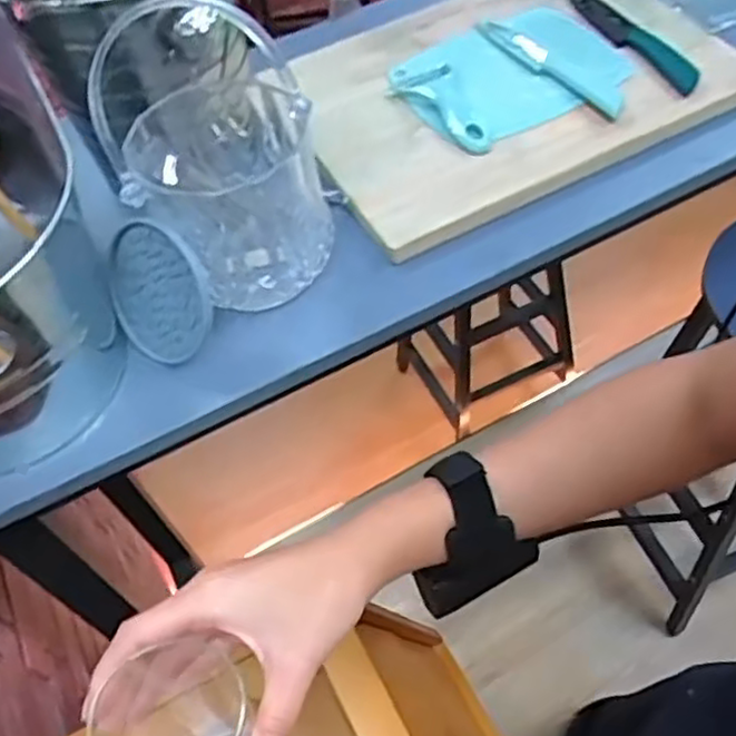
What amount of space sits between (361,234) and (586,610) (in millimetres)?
919

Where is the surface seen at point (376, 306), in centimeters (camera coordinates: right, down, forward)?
(0.7, -4.4, 56.9)

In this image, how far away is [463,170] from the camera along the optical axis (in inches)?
24.36

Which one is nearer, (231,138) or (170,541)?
(231,138)

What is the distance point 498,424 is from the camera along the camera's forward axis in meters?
1.587

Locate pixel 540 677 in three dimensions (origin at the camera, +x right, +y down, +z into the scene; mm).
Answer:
(290, 521, 1250)

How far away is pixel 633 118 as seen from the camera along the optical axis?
62.4cm

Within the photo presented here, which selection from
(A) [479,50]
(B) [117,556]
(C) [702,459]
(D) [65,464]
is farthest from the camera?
(B) [117,556]

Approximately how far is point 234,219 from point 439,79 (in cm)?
24.1

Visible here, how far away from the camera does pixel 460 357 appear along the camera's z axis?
1475mm

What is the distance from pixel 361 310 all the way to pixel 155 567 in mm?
775

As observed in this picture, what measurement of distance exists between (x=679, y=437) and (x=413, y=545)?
145 millimetres

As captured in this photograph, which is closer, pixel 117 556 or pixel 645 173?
pixel 645 173

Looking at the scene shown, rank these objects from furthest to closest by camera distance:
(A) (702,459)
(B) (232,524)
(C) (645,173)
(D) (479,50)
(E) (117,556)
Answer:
(B) (232,524) > (E) (117,556) > (D) (479,50) > (C) (645,173) > (A) (702,459)

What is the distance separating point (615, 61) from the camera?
0.676 meters

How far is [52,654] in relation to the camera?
2.363 ft

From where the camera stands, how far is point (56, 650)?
727mm

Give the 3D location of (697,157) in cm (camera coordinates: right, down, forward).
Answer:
(26.5, -16.8, 61.5)

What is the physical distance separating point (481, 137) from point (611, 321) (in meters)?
1.216

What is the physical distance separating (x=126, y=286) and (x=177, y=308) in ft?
0.160

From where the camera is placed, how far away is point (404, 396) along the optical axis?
1.679m

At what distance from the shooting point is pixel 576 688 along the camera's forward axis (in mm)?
1248

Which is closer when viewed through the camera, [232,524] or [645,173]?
[645,173]
